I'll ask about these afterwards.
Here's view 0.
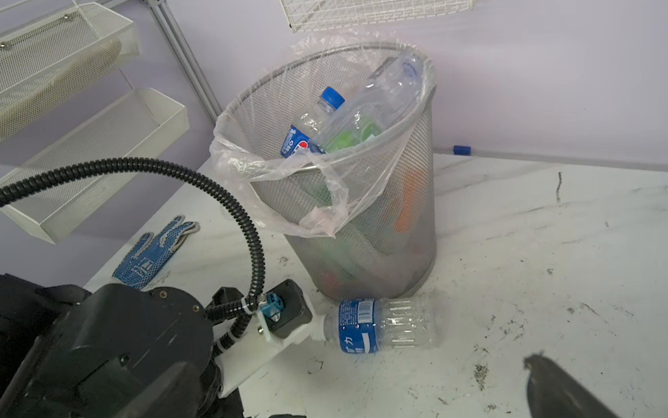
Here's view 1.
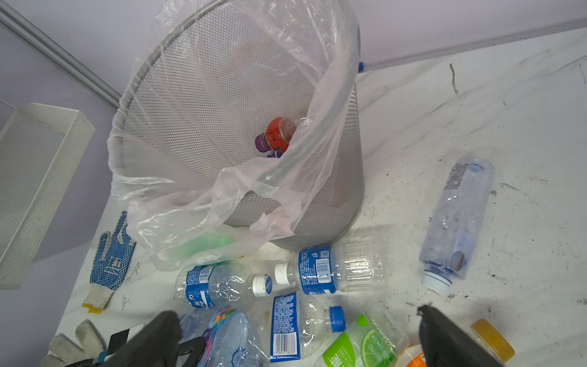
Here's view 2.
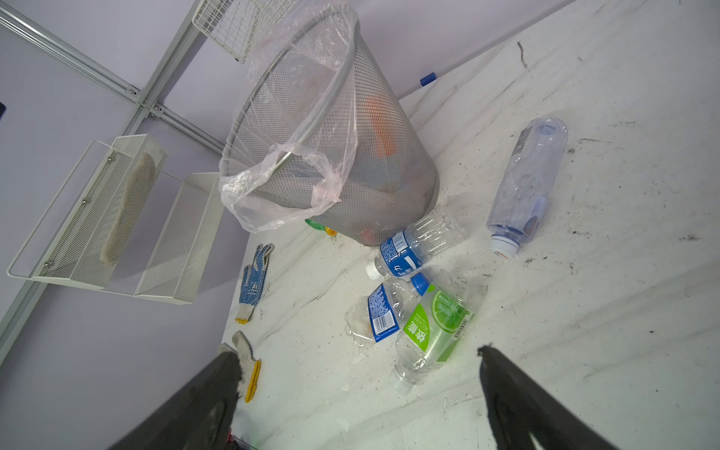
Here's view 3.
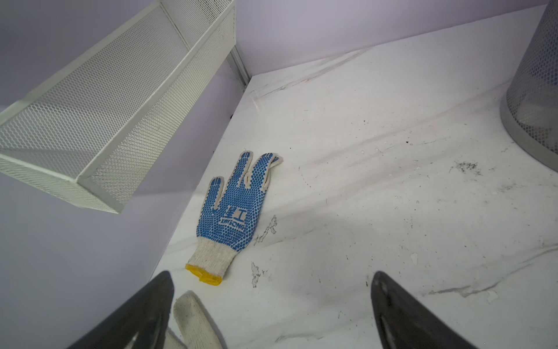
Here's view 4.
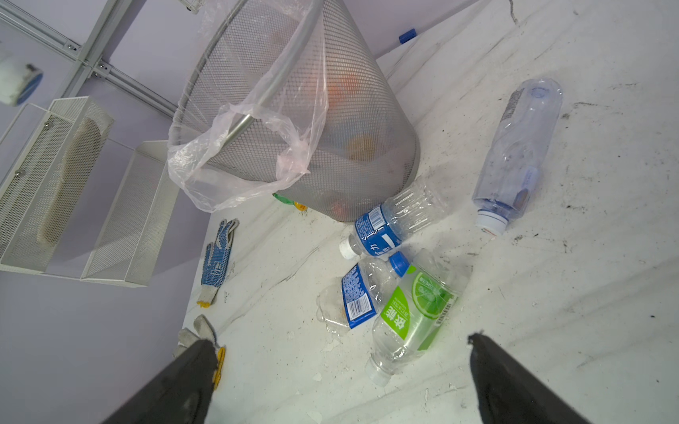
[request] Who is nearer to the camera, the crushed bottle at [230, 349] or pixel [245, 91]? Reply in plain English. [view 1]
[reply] Of the crushed bottle at [230, 349] and pixel [245, 91], the one in front from the camera's view is the crushed bottle at [230, 349].
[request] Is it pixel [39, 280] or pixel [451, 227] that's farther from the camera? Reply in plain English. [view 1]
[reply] Between pixel [39, 280] and pixel [451, 227], the greater distance from the camera belongs to pixel [39, 280].
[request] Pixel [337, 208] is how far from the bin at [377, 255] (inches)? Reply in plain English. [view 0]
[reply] The segment joining the bin at [377, 255] and pixel [337, 208] has a length of 4.4 inches.
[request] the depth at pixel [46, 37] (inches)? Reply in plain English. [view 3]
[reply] From where the picture was taken, pixel [46, 37] is about 9.1 inches away.
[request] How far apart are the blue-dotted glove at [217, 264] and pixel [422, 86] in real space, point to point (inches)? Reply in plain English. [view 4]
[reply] The Euclidean distance from the blue-dotted glove at [217, 264] to pixel [422, 86] measures 24.2 inches.
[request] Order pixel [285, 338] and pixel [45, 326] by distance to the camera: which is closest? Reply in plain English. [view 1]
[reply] Comparing pixel [285, 338] and pixel [45, 326], the smaller distance from the camera belongs to pixel [285, 338].
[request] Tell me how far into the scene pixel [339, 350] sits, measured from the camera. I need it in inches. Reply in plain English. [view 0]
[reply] The range from the camera to pixel [339, 350] is 19.5 inches.
